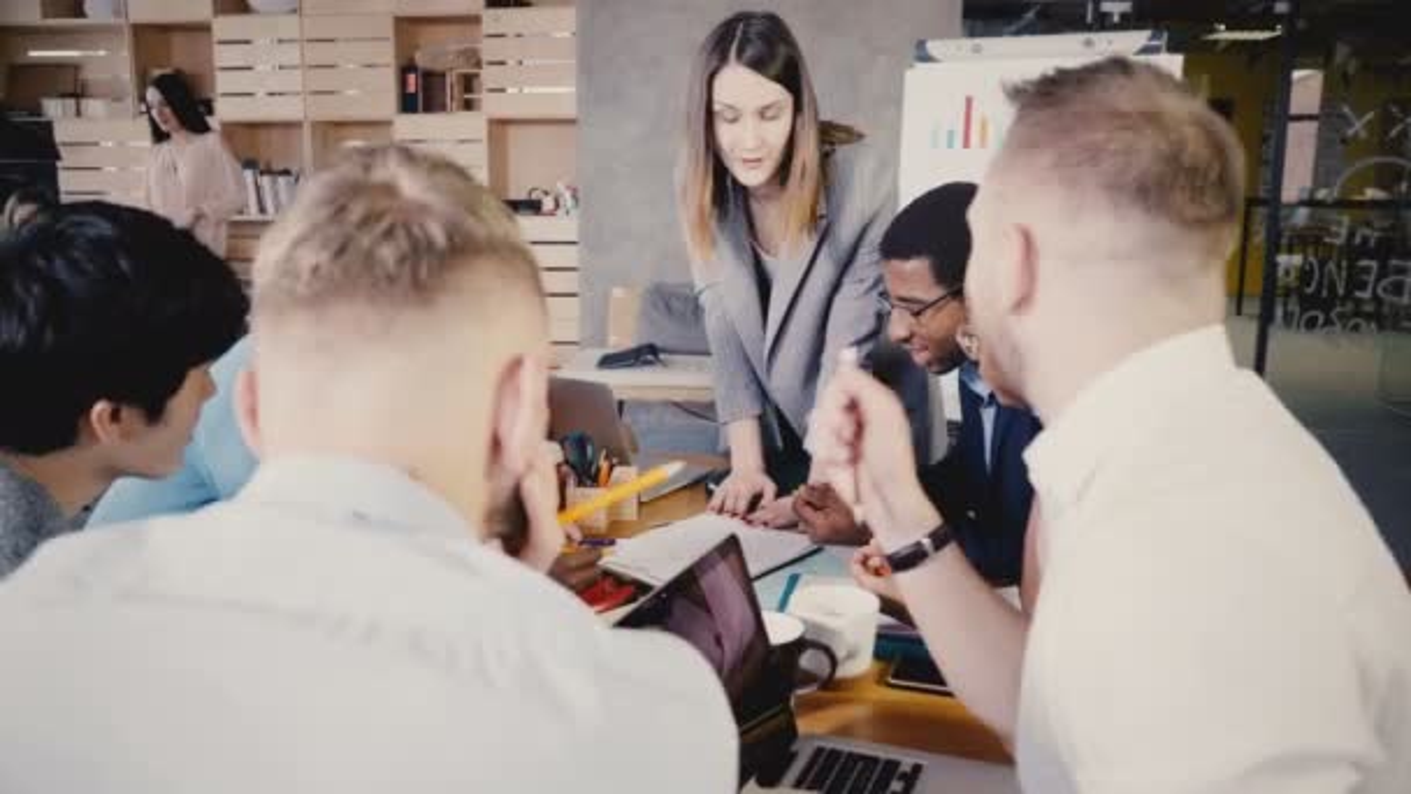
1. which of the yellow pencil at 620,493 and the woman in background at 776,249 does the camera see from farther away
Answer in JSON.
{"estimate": "woman in background"}
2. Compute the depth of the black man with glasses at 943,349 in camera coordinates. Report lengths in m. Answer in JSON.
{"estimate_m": 2.36}
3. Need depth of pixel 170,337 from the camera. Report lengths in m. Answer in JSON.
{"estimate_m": 1.91}
